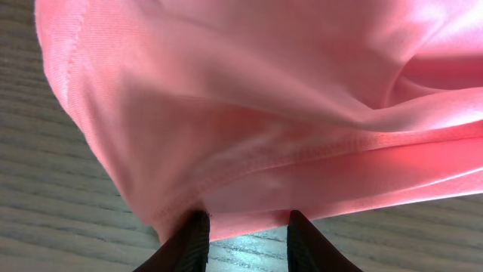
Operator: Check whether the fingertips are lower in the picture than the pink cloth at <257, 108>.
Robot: Yes
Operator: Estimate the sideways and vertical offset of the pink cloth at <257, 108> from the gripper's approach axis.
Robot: Right: 0.006 m, then up: 0.043 m
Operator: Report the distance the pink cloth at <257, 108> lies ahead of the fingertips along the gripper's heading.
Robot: About 0.012 m
